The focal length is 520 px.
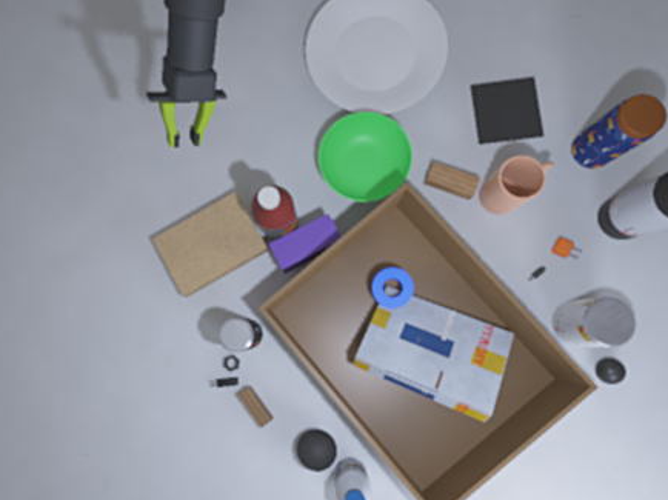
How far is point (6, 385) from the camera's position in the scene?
866 millimetres

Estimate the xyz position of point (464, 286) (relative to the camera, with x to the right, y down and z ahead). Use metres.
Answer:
(0.218, 0.065, 0.907)

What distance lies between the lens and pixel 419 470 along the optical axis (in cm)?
85.9

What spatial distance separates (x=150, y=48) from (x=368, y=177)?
488mm

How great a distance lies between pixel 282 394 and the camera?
87.6 centimetres

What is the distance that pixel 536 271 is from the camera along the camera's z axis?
35.71 inches

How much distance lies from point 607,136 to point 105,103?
0.858 m

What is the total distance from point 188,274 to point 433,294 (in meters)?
0.423

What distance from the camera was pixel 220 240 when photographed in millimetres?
885

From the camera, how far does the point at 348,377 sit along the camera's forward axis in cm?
88.0

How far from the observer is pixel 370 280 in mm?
906

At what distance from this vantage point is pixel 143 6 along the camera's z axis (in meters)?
0.982

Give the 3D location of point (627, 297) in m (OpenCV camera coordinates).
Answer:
(0.480, 0.082, 0.913)

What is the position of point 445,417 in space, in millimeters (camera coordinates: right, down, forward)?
(183, 280, 873)

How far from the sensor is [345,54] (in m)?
0.968

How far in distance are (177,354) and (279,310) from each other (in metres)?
0.198
